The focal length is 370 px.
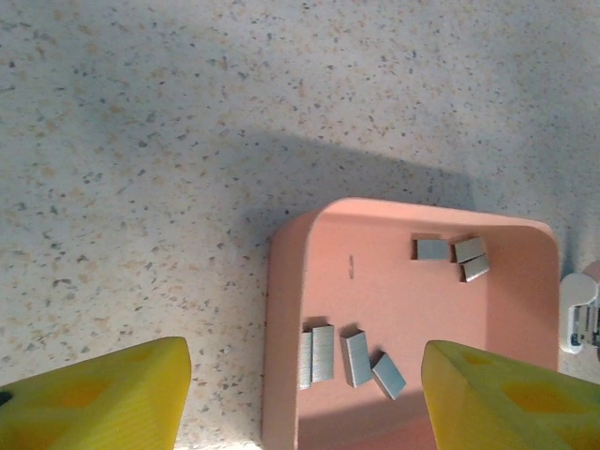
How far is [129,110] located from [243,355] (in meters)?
0.115

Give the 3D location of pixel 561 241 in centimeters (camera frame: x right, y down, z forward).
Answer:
(22.2, 1.4, 30.7)

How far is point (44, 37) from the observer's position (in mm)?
130

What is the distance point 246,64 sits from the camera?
0.552 feet

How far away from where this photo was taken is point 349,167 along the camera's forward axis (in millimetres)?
197

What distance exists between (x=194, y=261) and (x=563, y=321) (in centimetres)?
30.7

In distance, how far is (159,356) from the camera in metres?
0.077

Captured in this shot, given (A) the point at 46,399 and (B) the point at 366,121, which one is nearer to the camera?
(A) the point at 46,399

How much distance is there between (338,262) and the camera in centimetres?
19.0

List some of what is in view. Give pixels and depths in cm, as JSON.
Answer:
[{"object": "small white stapler", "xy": [580, 318], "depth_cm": 29.3}]

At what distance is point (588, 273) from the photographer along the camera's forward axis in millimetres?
291

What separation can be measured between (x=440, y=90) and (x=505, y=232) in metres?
0.100

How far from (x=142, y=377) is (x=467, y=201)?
0.233 meters

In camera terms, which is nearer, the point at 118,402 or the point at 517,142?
the point at 118,402

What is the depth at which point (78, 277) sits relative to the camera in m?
0.134

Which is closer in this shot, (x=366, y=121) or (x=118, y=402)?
(x=118, y=402)

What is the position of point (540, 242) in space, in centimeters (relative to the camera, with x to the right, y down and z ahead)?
(14.8, 1.1, 22.3)

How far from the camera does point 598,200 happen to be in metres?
0.345
